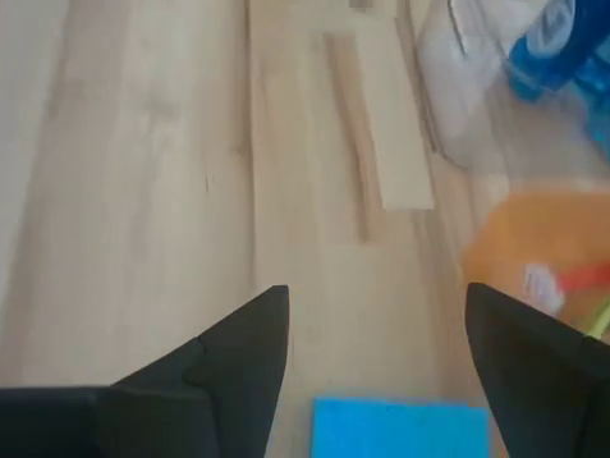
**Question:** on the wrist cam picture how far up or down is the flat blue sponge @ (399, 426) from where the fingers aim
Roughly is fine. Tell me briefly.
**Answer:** You need 130 mm down.

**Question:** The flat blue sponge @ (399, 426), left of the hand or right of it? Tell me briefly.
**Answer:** From what I can see, right.

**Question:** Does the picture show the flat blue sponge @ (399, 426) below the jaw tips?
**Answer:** Yes.

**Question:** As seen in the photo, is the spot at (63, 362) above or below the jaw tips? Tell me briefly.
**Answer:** In the photo, the spot at (63, 362) is below the jaw tips.

